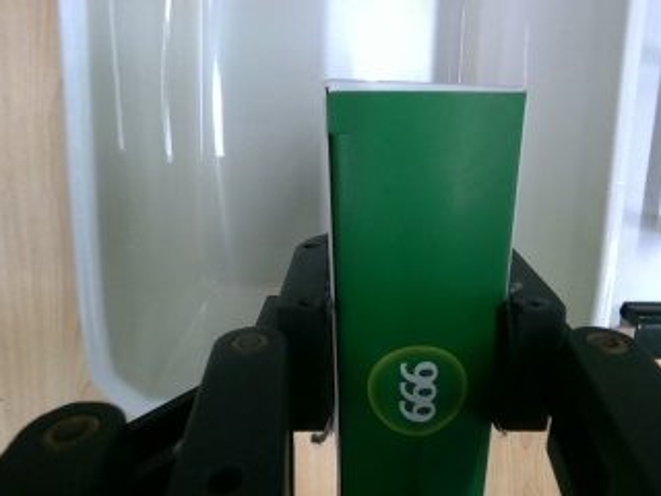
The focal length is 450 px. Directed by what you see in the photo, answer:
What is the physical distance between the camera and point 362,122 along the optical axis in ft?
0.232

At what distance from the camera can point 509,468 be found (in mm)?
313

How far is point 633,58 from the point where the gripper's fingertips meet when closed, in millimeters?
111

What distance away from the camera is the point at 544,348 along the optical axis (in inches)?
2.96

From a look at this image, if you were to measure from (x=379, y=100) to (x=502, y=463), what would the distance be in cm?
32.1

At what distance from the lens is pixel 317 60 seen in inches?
9.84

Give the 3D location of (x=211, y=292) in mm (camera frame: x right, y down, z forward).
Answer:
(-69, 26, 269)

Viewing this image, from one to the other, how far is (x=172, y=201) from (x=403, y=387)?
20.6cm

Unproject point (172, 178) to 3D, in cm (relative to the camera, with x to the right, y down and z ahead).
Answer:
(-8.6, -3.8, 25.3)

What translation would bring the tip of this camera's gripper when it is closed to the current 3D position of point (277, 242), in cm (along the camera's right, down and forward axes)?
(-4.8, -0.9, 15.5)

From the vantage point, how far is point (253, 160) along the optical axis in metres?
0.256

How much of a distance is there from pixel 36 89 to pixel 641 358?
0.285 meters

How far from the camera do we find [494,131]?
7.0cm

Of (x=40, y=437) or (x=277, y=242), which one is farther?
(x=277, y=242)

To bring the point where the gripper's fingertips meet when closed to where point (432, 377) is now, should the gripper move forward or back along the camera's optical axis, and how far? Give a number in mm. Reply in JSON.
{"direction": "back", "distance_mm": 30}

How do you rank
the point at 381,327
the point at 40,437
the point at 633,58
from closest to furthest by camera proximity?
the point at 40,437, the point at 381,327, the point at 633,58

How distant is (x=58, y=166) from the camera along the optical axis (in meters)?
0.250

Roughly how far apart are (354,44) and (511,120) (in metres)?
0.204

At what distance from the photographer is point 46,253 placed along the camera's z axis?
0.256 metres

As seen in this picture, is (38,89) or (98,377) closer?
(98,377)

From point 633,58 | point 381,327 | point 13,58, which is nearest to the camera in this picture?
point 381,327

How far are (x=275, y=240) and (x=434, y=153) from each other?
0.657 feet

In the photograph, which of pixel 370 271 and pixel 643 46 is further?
pixel 643 46

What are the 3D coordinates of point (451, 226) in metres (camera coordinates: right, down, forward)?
(0.020, -0.004, 0.074)

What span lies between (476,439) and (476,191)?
0.047 meters

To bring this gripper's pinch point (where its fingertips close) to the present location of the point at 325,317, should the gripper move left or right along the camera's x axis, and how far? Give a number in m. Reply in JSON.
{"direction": "left", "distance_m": 0.018}

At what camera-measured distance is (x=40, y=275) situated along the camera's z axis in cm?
25.8
